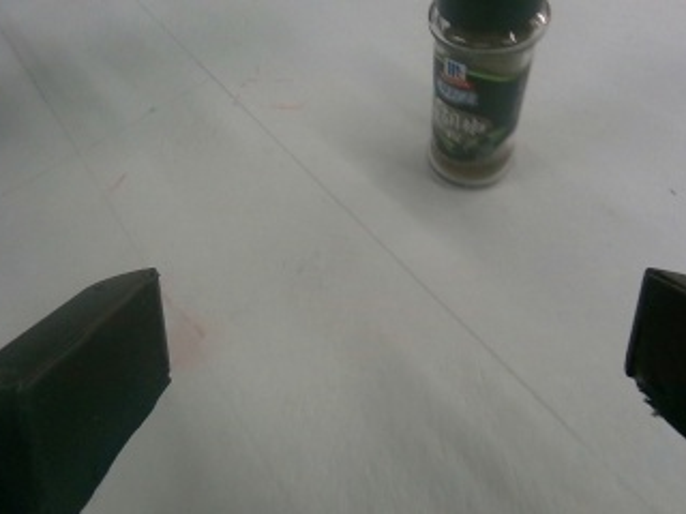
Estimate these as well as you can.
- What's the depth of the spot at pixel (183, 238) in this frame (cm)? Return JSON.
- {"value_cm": 23.0}
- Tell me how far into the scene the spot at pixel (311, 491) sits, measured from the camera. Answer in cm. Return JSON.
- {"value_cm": 16.4}
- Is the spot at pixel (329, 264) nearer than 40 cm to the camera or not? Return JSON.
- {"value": true}
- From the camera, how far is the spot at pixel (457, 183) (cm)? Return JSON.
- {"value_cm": 22.2}
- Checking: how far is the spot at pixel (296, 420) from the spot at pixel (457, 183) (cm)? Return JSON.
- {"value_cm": 12.9}
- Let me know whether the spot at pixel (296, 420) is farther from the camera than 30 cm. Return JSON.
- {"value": false}
